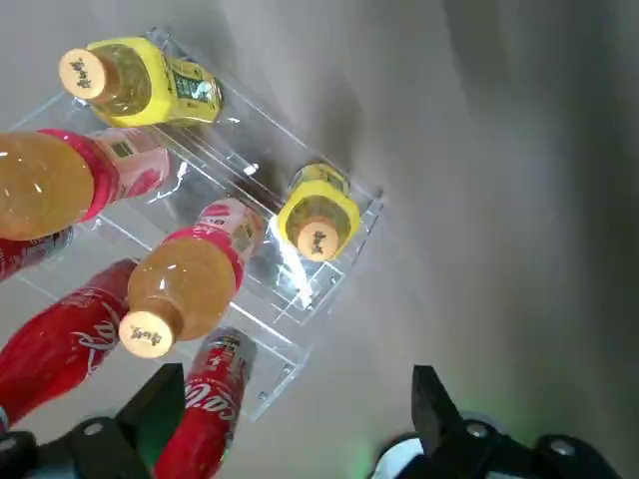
Reading the photo left to right like a line of English text, do you come to the orange bottle at pixel x=186, y=288 after or before the photo's centre?
before
If a tool sits on the left side of the orange bottle at pixel x=186, y=288 in the camera's view and pushes it sideways, will the orange bottle at pixel x=186, y=288 move away from the gripper?
no
Would taping a card over the left half of the image leave the red cola bottle at pixel x=211, y=395 mostly uncovered?
no
In image pixel coordinates, with x growing rightward, does the yellow bottle at pixel x=317, y=215 have a larger x value than the red cola bottle at pixel x=211, y=395?
yes
